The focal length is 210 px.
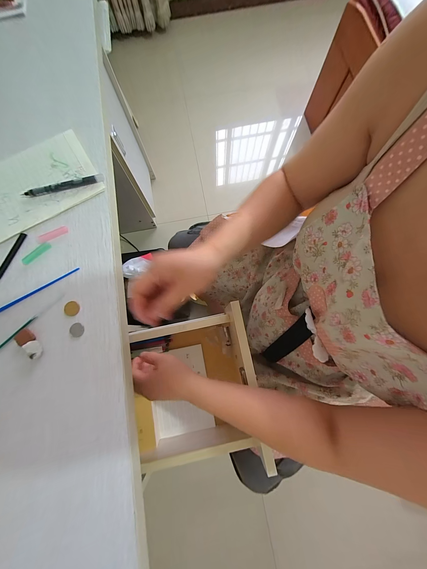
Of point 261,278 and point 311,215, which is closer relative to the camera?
point 311,215

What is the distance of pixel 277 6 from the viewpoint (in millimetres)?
1411

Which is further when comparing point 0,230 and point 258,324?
point 258,324

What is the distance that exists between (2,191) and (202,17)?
2.101 metres

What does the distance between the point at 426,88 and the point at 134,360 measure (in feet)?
1.594

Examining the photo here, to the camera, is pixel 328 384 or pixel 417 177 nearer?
pixel 417 177

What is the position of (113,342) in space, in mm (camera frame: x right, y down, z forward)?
(-131, 75, 275)

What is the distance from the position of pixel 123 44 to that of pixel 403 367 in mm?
2077

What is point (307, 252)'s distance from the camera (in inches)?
11.41

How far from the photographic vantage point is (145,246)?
1158 millimetres

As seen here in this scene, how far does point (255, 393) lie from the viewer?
0.305m

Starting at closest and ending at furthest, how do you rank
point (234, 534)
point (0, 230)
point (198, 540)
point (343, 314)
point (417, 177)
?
point (417, 177), point (343, 314), point (0, 230), point (198, 540), point (234, 534)

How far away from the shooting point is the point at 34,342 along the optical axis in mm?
268

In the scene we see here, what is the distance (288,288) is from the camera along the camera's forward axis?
0.381m

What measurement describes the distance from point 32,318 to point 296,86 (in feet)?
6.996

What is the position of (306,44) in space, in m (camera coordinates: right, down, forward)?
(0.605, -1.551, 1.360)

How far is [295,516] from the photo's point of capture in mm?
1572

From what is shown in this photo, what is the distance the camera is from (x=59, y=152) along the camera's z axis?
0.332 metres

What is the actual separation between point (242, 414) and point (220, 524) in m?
1.725

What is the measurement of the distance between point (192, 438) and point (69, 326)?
360 mm

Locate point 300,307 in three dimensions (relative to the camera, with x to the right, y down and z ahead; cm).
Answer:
(15.2, 4.1, 36.7)

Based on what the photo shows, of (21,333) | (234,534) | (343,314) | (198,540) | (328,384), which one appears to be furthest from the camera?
(234,534)

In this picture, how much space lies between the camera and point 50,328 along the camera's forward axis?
0.276 meters
